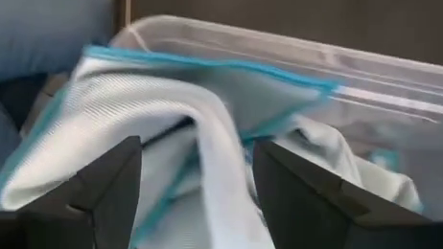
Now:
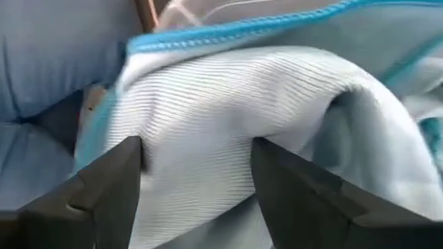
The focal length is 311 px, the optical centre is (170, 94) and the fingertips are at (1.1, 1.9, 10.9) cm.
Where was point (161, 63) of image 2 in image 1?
[103, 69]
